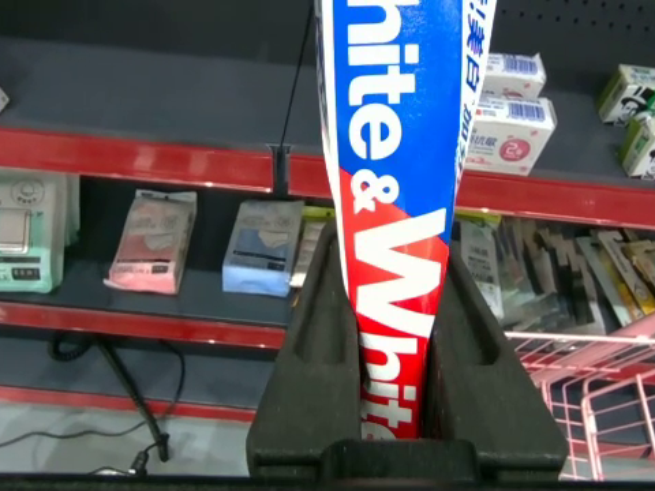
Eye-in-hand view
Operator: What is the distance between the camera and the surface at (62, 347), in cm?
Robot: Looks like 110 cm.
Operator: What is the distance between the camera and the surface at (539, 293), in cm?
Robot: Looks like 73 cm.
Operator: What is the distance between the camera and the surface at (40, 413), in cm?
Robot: Looks like 115 cm.
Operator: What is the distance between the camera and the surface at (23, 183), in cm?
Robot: Looks like 73 cm.
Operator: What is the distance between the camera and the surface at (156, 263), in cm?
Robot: Looks like 76 cm.
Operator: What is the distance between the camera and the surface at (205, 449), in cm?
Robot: Looks like 106 cm.
